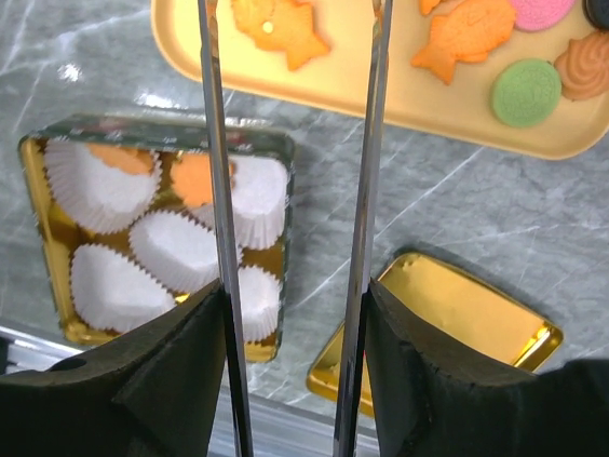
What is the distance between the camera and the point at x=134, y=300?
36.6 cm.
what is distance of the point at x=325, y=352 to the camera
39.2 cm.
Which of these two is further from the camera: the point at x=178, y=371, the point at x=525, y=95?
The point at x=525, y=95.
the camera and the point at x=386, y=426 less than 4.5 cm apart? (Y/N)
N.
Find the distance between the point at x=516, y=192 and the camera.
31.9 cm.
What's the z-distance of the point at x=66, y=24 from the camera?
28.1 cm.
